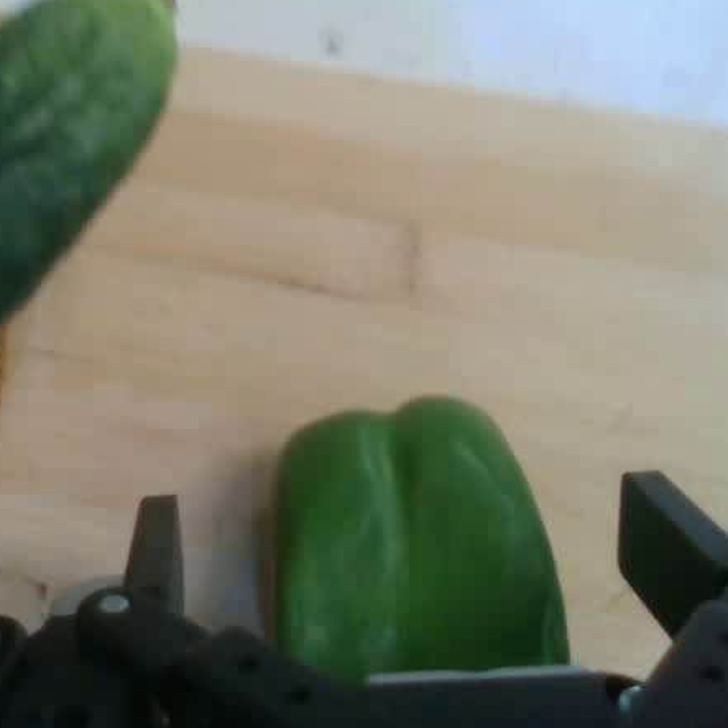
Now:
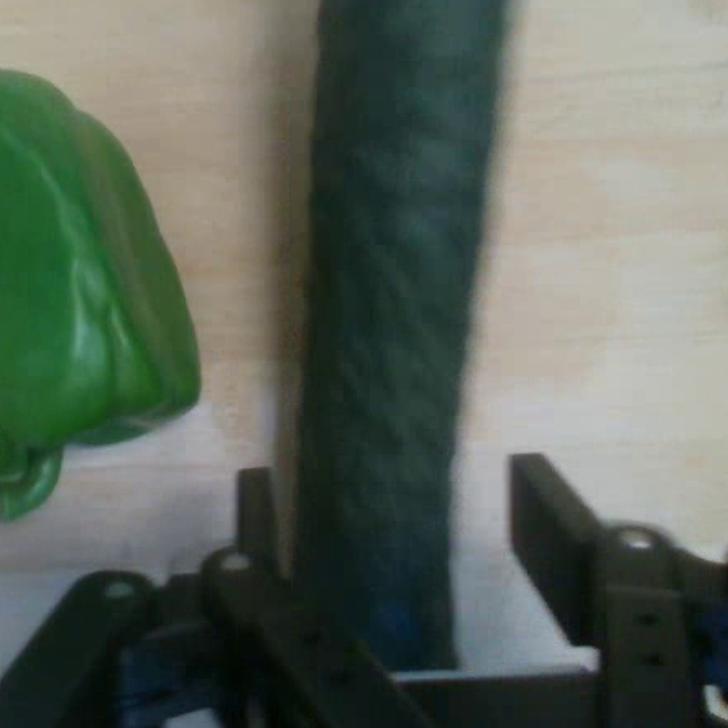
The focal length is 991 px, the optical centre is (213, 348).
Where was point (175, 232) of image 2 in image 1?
hidden
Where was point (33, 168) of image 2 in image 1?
[502, 503]
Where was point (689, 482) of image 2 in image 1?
out of view
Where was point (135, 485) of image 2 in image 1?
out of view
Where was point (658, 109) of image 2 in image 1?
out of view
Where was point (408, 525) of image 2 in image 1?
out of view
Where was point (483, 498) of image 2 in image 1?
out of view
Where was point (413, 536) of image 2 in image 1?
out of view
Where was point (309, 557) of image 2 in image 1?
out of view
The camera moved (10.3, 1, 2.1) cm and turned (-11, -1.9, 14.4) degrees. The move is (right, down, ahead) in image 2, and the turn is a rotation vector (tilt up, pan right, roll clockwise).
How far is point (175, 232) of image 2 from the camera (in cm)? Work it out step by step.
Match in image 1: hidden, so can't triangulate
Depth by eye ≈ 24.5 cm
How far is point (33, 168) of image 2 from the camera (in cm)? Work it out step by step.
Match in image 1: (502, 503)
Lens distortion: small
Without the rotation = (502, 503) rotated by (11, 1.9, -14.4) degrees = (542, 233)
Shift in x = 542 − 33 = 509 px
Pixels from centre = 542 − 213 = 329 px
Depth = (focal length × move right − pixels from centre × move ahead) / shift = (991 × 10.3 − 329 × 2.1) / 509 = (10207.3 − 690.9) / 509 = 9516.4 / 509 = 18.7 cm
